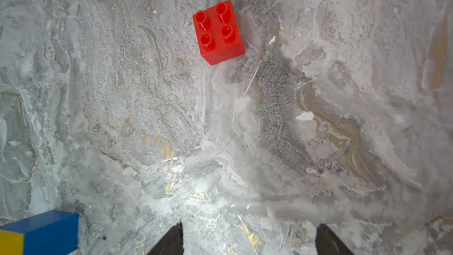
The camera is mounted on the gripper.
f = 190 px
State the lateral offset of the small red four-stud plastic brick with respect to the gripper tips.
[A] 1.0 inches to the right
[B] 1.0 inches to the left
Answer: [B]
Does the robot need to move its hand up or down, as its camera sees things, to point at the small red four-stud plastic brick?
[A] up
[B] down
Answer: [A]
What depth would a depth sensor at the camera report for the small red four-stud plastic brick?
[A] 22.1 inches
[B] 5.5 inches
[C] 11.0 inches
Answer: [B]
